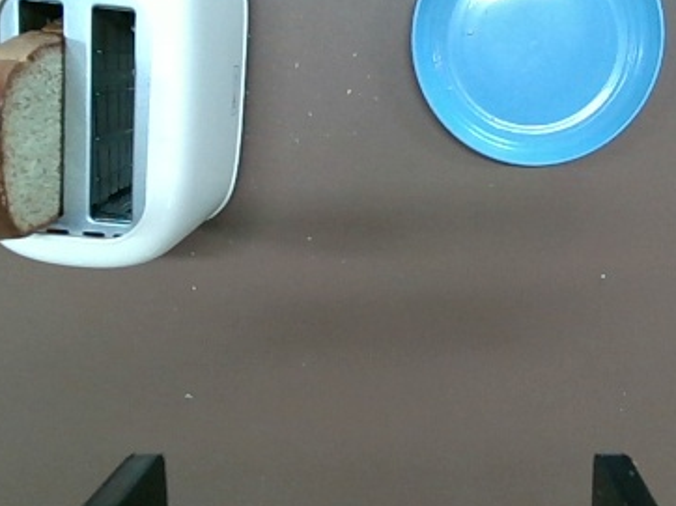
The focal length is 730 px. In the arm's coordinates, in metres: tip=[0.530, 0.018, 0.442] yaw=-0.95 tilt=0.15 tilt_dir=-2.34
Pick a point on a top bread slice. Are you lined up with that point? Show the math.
Top bread slice: pixel (14, 90)
Spot straight below the gripper: (400, 146)
Gap right in the picture ≈ -0.192 m
Gap up in the picture ≈ 0.071 m
Picture right, in the arm's axes = (cos(yaw), sin(yaw)) = (cos(-0.95), sin(-0.95)) = (0.582, -0.813)
Picture up, in the arm's axes = (-sin(yaw), cos(yaw)) = (0.813, 0.582)
Move = gap right × picture right + gap up × picture up = -0.192 × (0.582, -0.813) + 0.071 × (0.813, 0.582) = (-0.054, 0.197) m
New position = tip + move = (0.530, 0.018) + (-0.054, 0.197) = (0.476, 0.215) m
Distance to move = √((-0.054)² + 0.197²) = 0.204 m
Lined up (within 0.02 m)? 0.204 ≥ 0.02, so no
